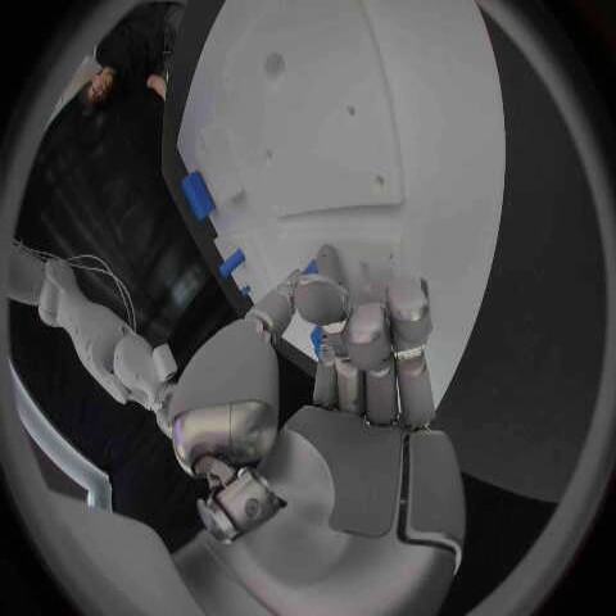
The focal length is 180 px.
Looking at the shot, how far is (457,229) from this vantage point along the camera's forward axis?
6.9cm

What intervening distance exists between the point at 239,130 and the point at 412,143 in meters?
0.133

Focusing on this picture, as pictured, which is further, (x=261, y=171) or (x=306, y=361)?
(x=306, y=361)

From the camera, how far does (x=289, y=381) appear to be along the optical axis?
792 millimetres

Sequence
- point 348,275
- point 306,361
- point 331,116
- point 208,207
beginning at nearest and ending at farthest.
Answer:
point 331,116 → point 348,275 → point 208,207 → point 306,361

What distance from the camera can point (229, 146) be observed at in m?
0.130

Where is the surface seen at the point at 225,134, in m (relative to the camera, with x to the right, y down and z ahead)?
(-0.081, -0.132, 0.120)

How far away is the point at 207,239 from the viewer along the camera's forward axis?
0.413 m

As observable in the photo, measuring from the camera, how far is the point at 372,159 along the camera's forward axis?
0.072m

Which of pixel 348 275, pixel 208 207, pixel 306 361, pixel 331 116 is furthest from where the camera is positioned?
pixel 306 361

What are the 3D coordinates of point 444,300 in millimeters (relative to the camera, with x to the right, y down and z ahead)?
(88, -4, 95)

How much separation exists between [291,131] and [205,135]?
4.84 inches

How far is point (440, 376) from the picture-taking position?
131 mm

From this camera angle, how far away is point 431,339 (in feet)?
0.389

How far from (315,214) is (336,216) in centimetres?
2.0

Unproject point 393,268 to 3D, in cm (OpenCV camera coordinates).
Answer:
(5.1, -2.0, 10.0)

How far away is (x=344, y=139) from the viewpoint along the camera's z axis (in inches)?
2.89

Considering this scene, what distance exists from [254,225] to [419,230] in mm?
172

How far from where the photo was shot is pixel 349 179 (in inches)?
3.38

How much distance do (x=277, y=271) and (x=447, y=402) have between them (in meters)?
0.237

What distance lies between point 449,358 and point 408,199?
10.7cm

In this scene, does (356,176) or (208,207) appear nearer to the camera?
(356,176)

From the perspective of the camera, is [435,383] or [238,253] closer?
[435,383]
